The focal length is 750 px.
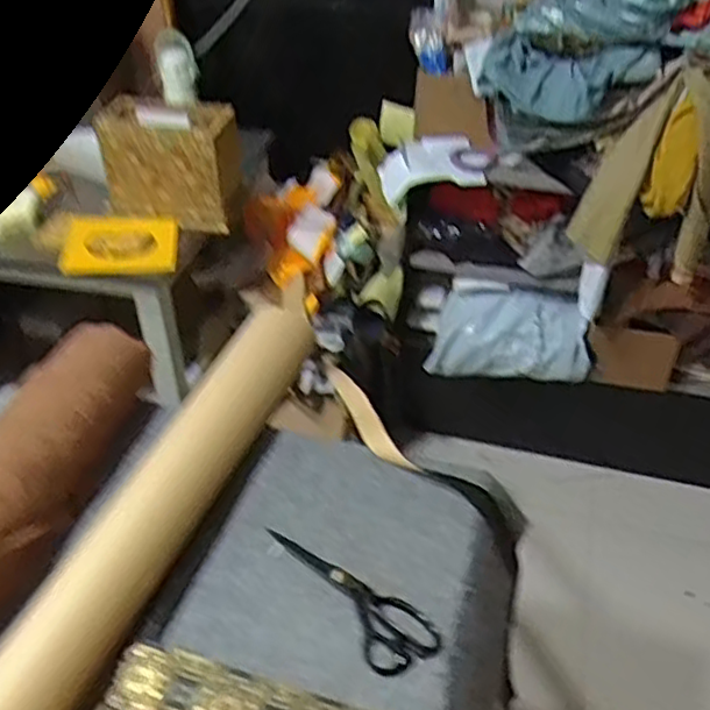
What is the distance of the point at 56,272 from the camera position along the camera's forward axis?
132.8 centimetres

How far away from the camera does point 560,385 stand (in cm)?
172.1

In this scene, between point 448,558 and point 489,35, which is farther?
point 489,35

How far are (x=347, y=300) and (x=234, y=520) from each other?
0.754 meters

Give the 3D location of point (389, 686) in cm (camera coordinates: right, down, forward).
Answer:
(3.5, 33.7, 76.1)

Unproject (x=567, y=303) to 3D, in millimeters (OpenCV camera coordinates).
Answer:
(462, -113, 1624)

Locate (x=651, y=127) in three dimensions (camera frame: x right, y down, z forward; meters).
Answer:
(0.559, -0.429, 1.409)

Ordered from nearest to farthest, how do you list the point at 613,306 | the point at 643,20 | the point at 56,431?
the point at 56,431 < the point at 643,20 < the point at 613,306

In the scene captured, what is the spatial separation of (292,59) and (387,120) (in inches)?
13.48

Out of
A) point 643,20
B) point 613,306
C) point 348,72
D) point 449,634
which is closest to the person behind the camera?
point 449,634

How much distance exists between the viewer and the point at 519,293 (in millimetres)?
1647

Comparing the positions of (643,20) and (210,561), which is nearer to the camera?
(210,561)

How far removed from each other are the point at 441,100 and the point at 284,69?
53.6cm

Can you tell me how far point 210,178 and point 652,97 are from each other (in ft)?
2.698

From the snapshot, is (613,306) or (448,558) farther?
(613,306)

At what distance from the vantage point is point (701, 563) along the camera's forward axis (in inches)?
66.62

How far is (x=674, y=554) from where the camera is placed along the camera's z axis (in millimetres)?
1702

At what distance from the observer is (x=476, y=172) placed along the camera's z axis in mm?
1469

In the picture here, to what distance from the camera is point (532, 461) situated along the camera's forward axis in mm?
1796

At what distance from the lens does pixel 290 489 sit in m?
0.955

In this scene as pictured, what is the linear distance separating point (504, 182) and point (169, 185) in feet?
2.188

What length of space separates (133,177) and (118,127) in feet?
0.331

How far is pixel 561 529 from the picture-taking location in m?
1.709
